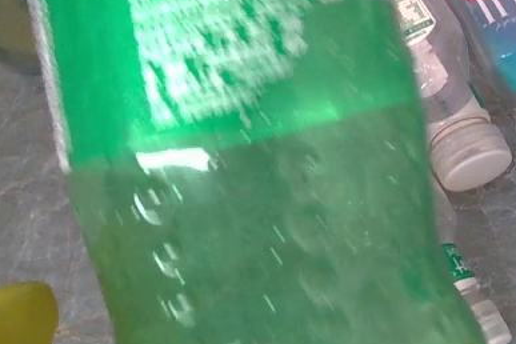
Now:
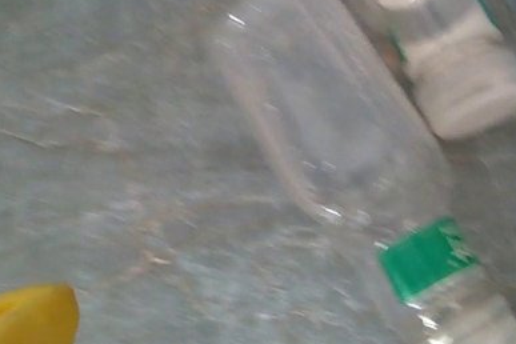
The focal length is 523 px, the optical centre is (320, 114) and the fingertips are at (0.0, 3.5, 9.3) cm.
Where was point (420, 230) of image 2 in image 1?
[432, 251]
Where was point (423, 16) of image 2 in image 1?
[434, 103]
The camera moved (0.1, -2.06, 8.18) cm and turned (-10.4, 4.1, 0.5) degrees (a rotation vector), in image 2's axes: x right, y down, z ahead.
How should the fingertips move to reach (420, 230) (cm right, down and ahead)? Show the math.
Same point in image 1: (432, 251)
Lens distortion: small
Without the rotation = (432, 251) rotated by (10.4, -4.1, -0.5) degrees = (391, 151)
Disparity in y = 151 - 230 = -79 px
Pixels from centre = 151 - 114 = 37 px
Depth = (focal length × move down - pixels from centre × move ahead) / disparity = (523 × (-2.06) - 37 × 8.18) / (-79) = (-1077.38 - 302.66) / (-79) = -1380.04 / (-79) = 17.5 cm
Right of the camera = (x - centre x) × depth / focal length = (420 - 320) × 17.5 / 523 = 3.3 cm
Down from the camera = (y - centre y) × depth / focal length = (230 - 114) × 17.5 / 523 = 3.9 cm
From the fingertips = (right, down, depth) - fingertips = (3.3, 3.9, 17.5) - (0.0, 3.5, 9.3) = (3.3, 0.4, 8.2) cm
Between the fingers? no
